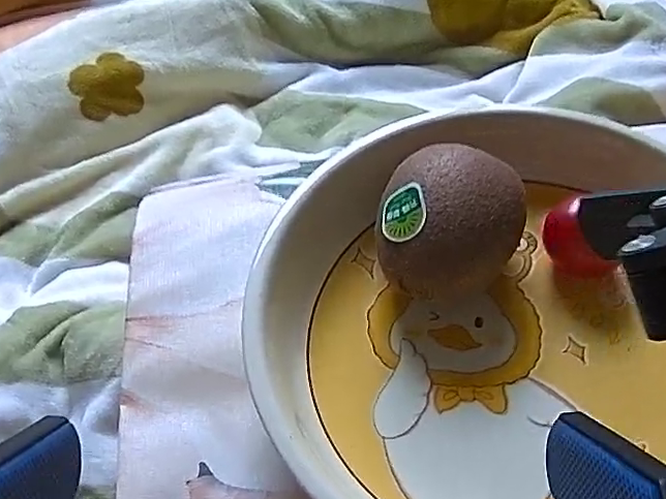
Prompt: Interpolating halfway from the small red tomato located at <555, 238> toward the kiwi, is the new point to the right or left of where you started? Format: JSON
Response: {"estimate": "left"}

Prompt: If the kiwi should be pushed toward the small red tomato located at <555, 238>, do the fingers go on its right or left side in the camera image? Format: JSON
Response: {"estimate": "left"}

